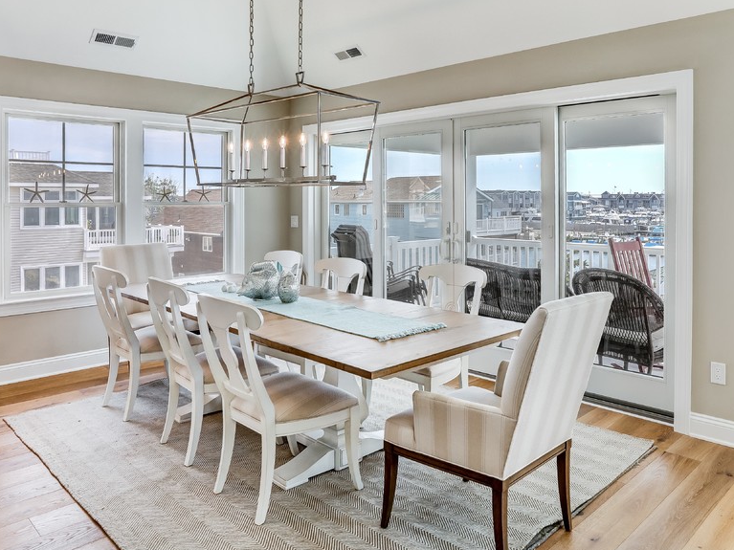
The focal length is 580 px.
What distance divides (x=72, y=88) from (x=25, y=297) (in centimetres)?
166

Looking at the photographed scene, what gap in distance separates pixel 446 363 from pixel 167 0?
3.46 metres

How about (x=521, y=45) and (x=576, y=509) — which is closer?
(x=576, y=509)

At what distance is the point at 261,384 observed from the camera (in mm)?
2377

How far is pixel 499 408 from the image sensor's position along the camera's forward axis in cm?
201

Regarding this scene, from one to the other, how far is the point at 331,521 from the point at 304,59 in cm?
409

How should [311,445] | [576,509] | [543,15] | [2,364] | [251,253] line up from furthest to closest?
[251,253], [2,364], [543,15], [311,445], [576,509]

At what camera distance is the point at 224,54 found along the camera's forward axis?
5.11 m

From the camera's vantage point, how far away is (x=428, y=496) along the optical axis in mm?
2652

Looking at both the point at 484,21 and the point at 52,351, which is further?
the point at 52,351

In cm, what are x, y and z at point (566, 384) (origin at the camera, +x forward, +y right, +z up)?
(214, 74, -40)

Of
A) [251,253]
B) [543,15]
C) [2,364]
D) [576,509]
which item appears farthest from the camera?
[251,253]

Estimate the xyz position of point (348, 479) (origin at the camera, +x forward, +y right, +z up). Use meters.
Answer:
(2.83, -0.08, -0.98)

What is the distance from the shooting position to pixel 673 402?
3495 millimetres

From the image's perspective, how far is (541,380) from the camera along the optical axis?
6.51 feet

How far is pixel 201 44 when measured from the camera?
491cm

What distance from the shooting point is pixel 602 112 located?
3632 millimetres

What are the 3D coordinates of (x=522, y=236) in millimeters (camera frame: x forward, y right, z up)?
(4117, 1110, 274)

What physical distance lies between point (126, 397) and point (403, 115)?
9.69ft

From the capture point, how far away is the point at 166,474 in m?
2.91

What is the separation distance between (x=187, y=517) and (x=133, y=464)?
67cm

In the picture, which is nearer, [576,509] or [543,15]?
[576,509]

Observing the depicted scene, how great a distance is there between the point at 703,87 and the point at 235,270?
4.18 meters
